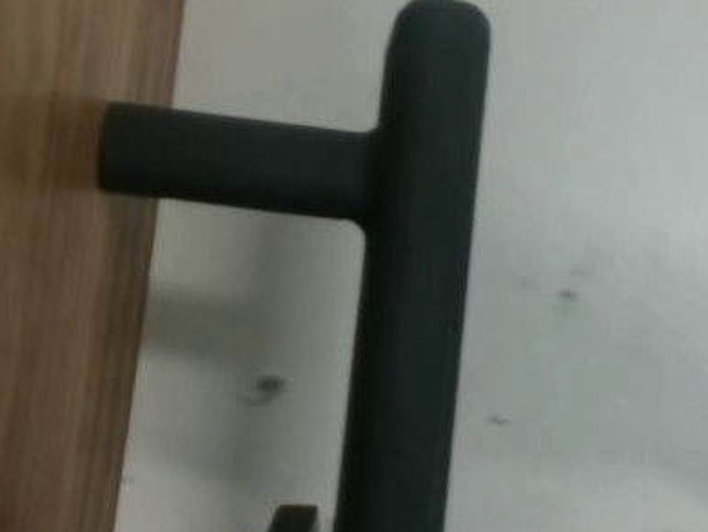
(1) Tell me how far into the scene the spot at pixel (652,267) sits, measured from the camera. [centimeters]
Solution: Roughly 23 centimeters from the viewpoint.
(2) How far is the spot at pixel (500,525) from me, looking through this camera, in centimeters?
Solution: Somewhere near 22 centimeters.
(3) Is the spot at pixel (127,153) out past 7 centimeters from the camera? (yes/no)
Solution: Yes
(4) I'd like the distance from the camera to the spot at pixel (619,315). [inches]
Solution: Around 9 inches.
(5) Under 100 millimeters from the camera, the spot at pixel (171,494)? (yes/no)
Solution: No
